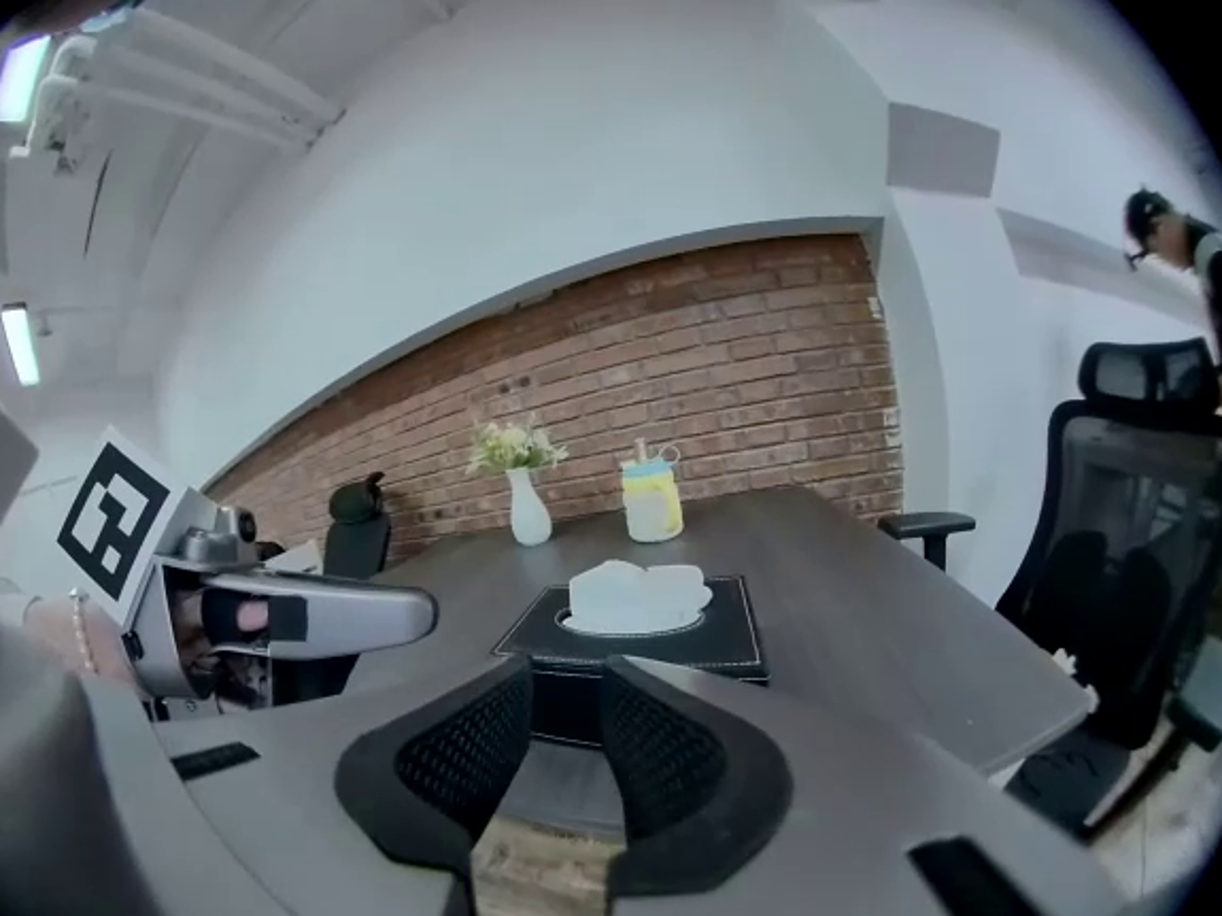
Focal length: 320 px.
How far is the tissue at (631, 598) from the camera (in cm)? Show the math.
True span ~ 12.1 cm
Edges: (570, 598), (710, 598)
Span in pixels = 710 - 570 = 140 px
Distance = focal length * true span / span in pixels = 320 * 12.1 / 140 = 27.7 cm
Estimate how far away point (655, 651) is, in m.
0.212
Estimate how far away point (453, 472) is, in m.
1.049
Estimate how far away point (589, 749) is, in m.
0.233
